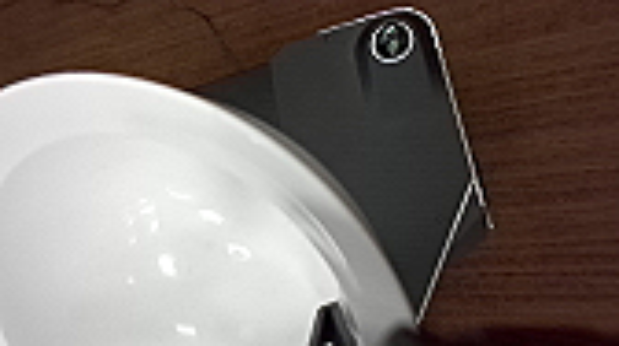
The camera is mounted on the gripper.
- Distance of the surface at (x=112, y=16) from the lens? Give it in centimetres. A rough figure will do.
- 83 centimetres
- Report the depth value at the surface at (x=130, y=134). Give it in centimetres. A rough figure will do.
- 13 centimetres
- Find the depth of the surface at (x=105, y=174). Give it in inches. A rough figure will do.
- 6 inches
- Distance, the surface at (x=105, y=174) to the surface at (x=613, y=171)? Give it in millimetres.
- 608 millimetres
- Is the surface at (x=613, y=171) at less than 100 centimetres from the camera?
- yes
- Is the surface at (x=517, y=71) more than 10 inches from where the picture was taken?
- yes
